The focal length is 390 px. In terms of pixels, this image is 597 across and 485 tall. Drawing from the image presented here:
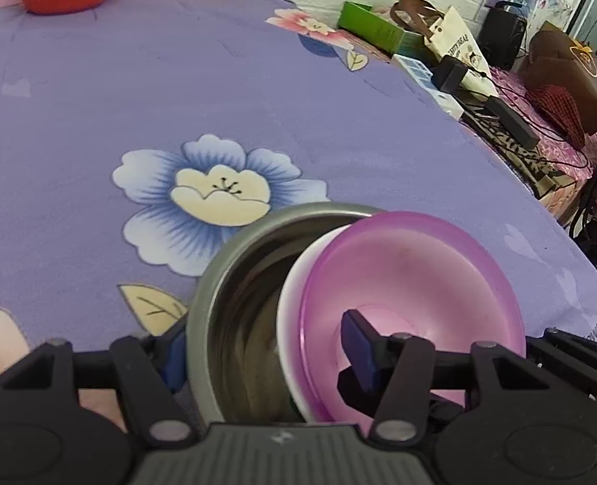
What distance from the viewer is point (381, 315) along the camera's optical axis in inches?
6.54

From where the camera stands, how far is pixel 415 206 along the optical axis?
29.0cm

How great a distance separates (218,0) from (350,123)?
0.368 meters

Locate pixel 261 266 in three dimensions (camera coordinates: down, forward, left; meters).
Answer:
(0.010, 0.162, 0.016)

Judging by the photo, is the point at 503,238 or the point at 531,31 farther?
the point at 531,31

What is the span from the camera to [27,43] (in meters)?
0.314

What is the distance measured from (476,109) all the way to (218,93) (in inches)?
24.28

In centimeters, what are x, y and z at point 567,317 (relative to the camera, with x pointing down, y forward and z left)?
(6.5, 25.8, -22.3)

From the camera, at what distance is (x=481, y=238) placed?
0.948ft

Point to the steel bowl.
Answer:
[232, 295]

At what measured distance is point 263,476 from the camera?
5.1 cm

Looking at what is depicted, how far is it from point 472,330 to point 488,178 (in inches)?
10.10

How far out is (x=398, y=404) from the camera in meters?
0.070

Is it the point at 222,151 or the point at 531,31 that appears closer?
the point at 222,151

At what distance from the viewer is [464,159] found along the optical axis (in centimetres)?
36.7

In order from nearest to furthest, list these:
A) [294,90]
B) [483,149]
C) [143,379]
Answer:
1. [143,379]
2. [294,90]
3. [483,149]

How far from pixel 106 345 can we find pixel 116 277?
1.54 inches

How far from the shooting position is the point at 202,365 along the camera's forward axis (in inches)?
4.58
